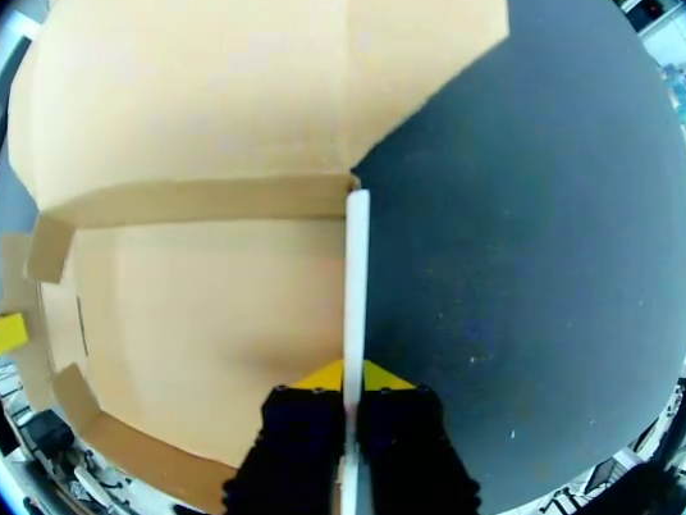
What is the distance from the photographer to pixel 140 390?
4.31 inches

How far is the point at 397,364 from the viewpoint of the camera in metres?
0.10

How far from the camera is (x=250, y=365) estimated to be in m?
0.11

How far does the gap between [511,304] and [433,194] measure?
61mm

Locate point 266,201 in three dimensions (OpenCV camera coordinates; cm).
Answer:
(-3.0, -2.2, 10.2)

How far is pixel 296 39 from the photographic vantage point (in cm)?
10.4

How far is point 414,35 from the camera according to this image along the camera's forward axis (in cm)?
10.1

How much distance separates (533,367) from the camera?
102 mm

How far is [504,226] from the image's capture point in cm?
10.2

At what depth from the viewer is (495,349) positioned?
103 mm

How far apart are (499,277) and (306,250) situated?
83mm

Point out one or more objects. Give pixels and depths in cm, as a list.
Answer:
- box floor (201, 315): 10.6 cm

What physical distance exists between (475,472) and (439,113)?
193 millimetres

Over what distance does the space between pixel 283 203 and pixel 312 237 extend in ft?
0.06

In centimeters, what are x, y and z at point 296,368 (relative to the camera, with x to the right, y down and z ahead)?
(-2.0, 4.7, 10.6)
